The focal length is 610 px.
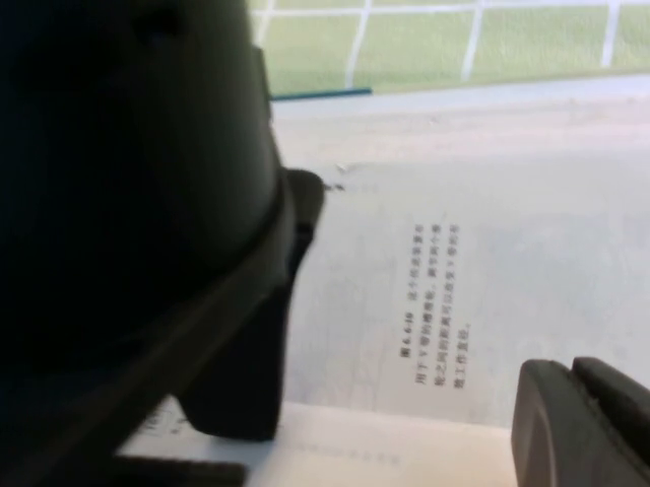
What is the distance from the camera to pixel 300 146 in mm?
250

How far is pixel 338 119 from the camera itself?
250 millimetres

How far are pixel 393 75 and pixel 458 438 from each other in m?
0.144

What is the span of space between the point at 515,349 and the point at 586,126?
0.270 ft

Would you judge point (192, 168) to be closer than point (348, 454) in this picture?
Yes

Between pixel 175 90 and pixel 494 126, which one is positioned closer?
pixel 175 90

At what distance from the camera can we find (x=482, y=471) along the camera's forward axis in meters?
0.178

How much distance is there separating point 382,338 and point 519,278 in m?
0.048

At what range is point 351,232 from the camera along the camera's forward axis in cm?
22.3

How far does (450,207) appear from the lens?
21.2cm

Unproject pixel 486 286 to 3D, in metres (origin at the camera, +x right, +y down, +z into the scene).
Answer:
(0.053, 0.011, 0.197)

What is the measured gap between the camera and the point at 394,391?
19.8 centimetres

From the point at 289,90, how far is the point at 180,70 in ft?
0.659

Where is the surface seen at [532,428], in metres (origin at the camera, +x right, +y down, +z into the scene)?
(0.035, 0.029, 0.101)

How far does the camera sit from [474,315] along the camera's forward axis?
0.195 m

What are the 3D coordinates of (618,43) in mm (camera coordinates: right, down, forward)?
(104, -73, 216)

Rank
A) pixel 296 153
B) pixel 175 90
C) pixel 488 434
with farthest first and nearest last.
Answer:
pixel 296 153 → pixel 488 434 → pixel 175 90

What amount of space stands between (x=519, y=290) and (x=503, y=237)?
19 millimetres

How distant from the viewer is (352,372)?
20.5 cm

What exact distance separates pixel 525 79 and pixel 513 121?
18 millimetres

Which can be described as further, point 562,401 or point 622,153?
point 622,153

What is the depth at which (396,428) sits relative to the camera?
0.632 ft

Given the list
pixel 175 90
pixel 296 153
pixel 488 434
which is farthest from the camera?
pixel 296 153
